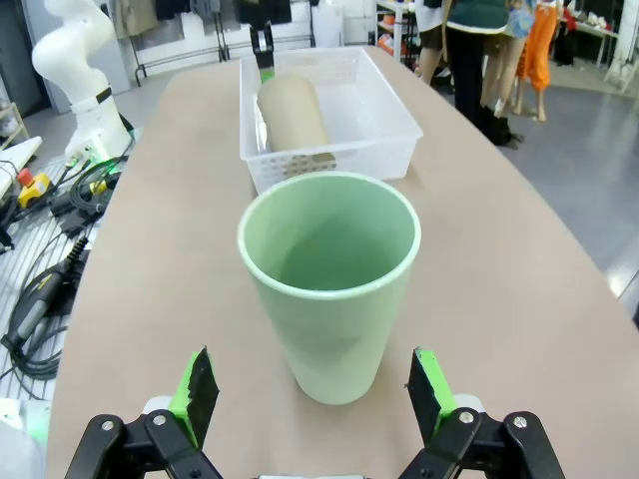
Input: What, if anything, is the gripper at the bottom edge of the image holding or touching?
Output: The gripper does not appear to be holding anything.
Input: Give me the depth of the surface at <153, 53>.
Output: 3338 millimeters
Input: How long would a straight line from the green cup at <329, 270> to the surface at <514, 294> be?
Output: 203 millimeters
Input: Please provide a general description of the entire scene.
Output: A pale green cup stands on a beige tabletop, with a white plastic basket containing a beige cylindrical object behind it. A white robotic arm, cables and other equipment are visible to the left. Clothing and clothed figures appear in the background of the indoor space.
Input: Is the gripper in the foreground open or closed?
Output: The gripper in the foreground is open.
